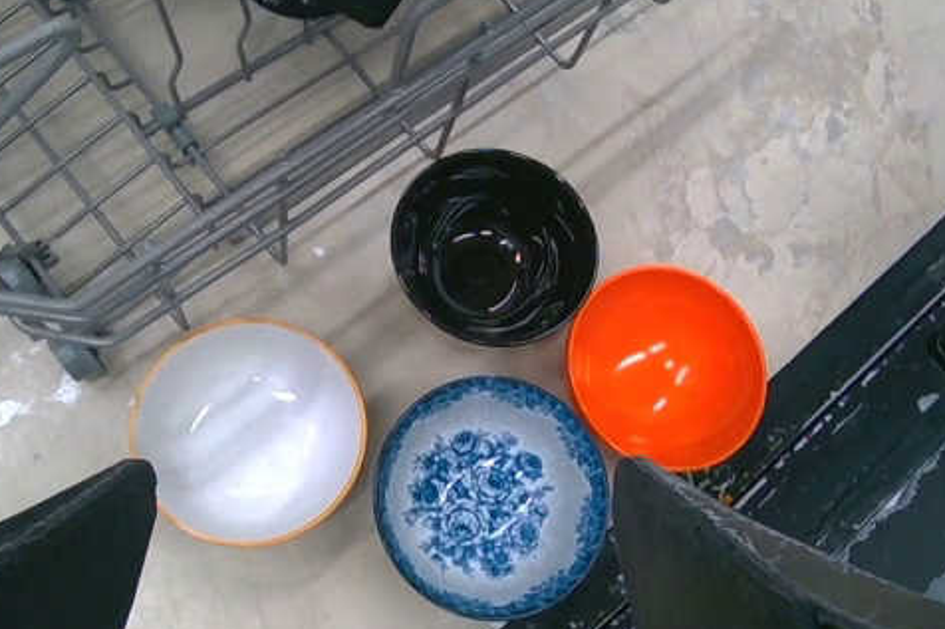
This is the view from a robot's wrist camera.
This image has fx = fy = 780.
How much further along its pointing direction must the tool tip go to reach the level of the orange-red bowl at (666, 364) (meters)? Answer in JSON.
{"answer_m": 0.208}
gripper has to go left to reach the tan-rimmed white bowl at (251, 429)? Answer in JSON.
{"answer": true}
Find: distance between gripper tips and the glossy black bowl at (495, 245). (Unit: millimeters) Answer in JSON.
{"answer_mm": 322}
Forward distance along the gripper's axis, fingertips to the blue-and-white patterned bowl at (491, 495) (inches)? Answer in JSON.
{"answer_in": 5.7}
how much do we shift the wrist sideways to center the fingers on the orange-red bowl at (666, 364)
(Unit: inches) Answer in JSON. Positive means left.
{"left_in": -5.8}
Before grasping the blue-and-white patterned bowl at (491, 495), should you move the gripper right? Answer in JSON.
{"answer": true}
